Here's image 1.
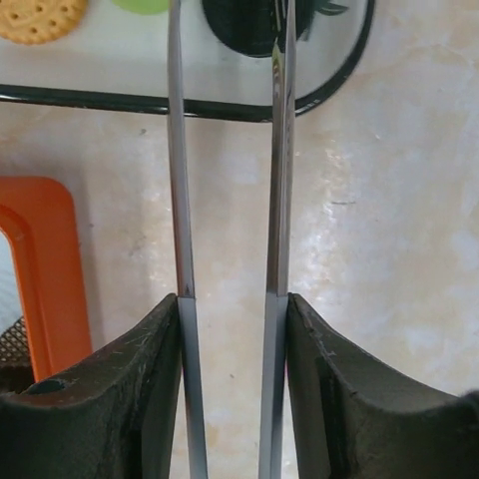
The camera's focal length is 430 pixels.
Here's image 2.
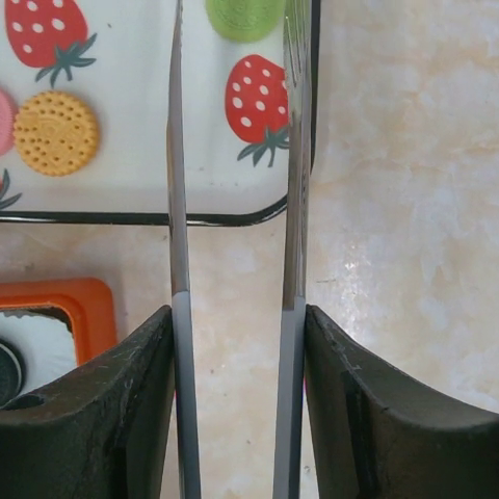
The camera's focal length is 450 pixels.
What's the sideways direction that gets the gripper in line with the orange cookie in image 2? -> left
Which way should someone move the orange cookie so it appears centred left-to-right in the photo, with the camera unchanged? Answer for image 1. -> right
